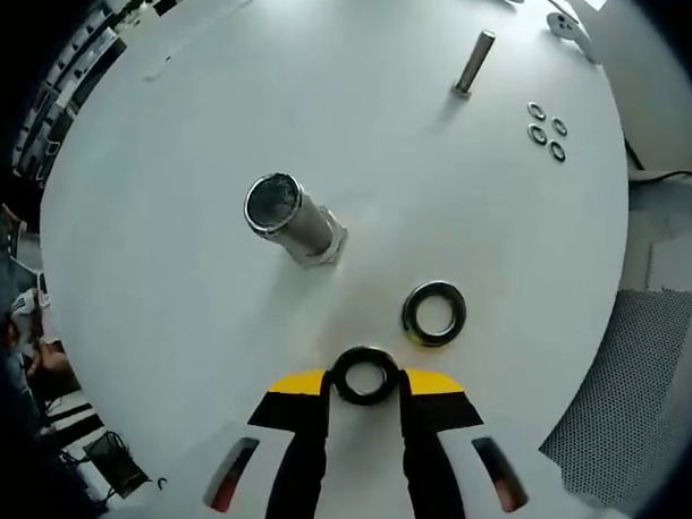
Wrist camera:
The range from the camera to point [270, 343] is 12 centimeters.
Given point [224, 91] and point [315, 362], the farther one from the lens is point [224, 91].
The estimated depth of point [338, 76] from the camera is 13 centimeters.
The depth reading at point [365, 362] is 12 centimeters.
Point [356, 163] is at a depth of 13 centimeters.
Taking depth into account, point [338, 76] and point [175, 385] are 25 centimeters apart.
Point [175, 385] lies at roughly 12 centimeters from the camera.
